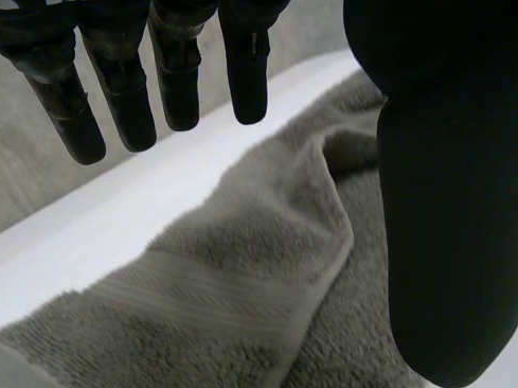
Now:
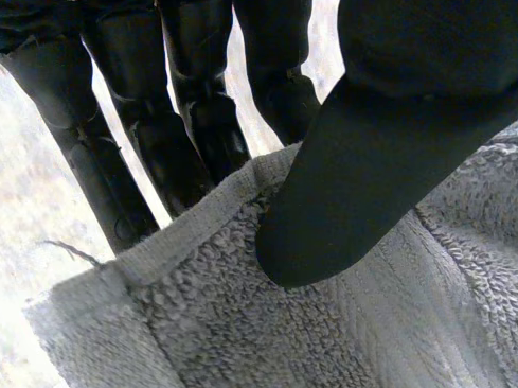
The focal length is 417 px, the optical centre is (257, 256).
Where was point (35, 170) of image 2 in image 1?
out of view
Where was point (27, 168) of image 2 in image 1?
out of view
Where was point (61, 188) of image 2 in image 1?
out of view
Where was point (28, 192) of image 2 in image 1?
out of view
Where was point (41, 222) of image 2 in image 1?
out of view
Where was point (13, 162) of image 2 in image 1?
out of view
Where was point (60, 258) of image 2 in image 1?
out of view
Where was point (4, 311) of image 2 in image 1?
out of view
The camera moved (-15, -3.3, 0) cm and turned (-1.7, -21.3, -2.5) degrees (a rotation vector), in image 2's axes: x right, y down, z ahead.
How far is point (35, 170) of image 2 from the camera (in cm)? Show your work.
Match in image 1: out of view, so can't triangulate
Depth by eye ≈ 52.8 cm
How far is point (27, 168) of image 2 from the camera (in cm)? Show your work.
Match in image 1: out of view, so can't triangulate
Depth by eye ≈ 52.4 cm
